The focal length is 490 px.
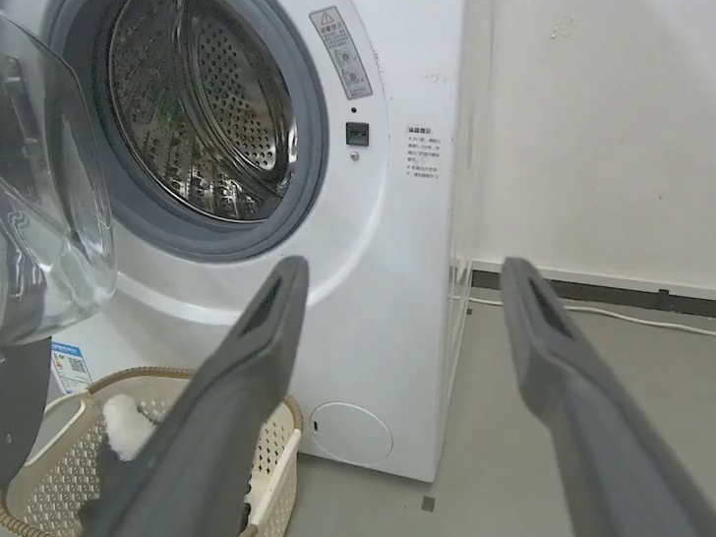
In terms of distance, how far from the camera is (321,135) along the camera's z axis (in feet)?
1.54

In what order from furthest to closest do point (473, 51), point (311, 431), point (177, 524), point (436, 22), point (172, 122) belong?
point (172, 122) → point (311, 431) → point (473, 51) → point (436, 22) → point (177, 524)

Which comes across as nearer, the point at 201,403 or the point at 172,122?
the point at 201,403

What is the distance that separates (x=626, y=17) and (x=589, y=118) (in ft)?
0.57

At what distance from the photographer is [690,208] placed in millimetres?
868

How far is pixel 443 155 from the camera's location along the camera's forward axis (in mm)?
422

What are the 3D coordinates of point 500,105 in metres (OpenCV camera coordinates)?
(0.267, -0.307, 0.879)

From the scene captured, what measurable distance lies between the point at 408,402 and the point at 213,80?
0.59m

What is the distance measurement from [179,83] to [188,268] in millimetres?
310

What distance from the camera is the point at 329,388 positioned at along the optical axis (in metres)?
0.61

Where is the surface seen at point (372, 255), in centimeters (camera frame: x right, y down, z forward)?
(1.5, -1.4, 49.5)

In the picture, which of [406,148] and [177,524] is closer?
[177,524]

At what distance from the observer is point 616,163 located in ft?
2.86

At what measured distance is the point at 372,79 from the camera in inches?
16.88

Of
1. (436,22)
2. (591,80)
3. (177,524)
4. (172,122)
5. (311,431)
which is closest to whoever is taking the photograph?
(177,524)

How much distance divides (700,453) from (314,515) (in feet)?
1.87

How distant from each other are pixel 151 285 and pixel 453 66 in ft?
1.54

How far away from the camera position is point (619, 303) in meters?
1.00

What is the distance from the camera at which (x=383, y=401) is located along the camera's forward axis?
0.59 m

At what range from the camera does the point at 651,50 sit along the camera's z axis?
0.77 meters

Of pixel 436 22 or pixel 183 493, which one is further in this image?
pixel 436 22

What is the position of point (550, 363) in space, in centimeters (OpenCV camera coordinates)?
(3.2, 1.6, 8.0)

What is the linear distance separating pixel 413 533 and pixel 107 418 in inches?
16.08
